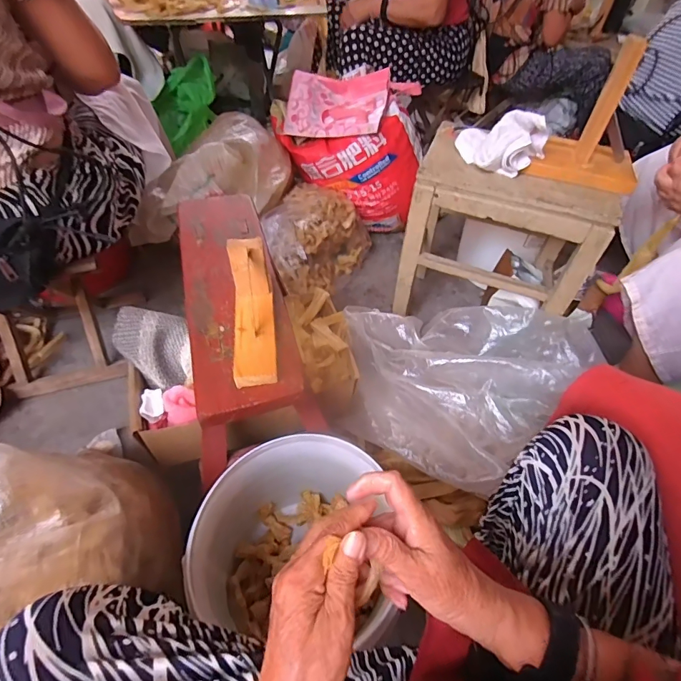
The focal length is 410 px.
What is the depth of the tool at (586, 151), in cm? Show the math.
Opposite edges: (644, 38), (537, 177)
Real size across the view ~ 30.6 cm
Apparent size = sqrt((644 - 537)**2 + (177 - 38)**2) = 175 px
Depth = focal length * real size / apparent size = 410 * 30.6 / 175 = 71.7 cm
